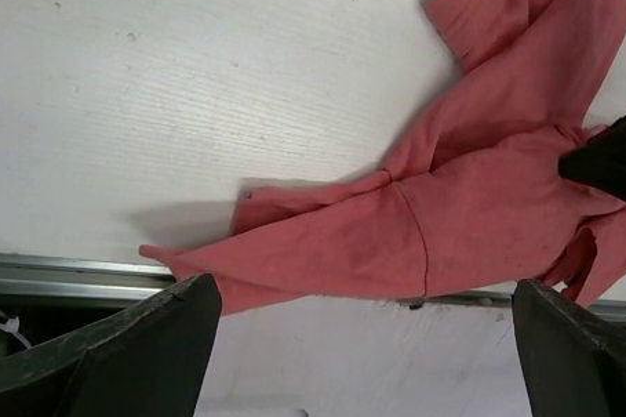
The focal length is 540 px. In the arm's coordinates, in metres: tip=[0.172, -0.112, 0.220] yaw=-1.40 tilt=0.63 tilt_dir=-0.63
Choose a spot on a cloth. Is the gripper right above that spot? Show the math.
Cloth: pixel (468, 207)
Going straight down, the gripper lands at: (211, 115)
Offset right in the picture ~ 0.143 m
Offset up in the picture ~ -0.064 m
Picture right, in the arm's axes = (cos(yaw), sin(yaw)) = (cos(-1.40), sin(-1.40)) = (0.170, -0.985)
Picture up, in the arm's axes = (-sin(yaw), cos(yaw)) = (0.985, 0.170)
Move = offset right * picture right + offset up * picture up = 0.143 * (0.170, -0.985) + (-0.064) * (0.985, 0.170) = (-0.039, -0.152) m
Goal = tip + move = (0.172, -0.112) + (-0.039, -0.152) = (0.133, -0.264) m
Distance to move = sqrt((-0.039)**2 + (-0.152)**2) = 0.157 m
Lined up (within 0.02 m)? 0.157 >= 0.02, so no
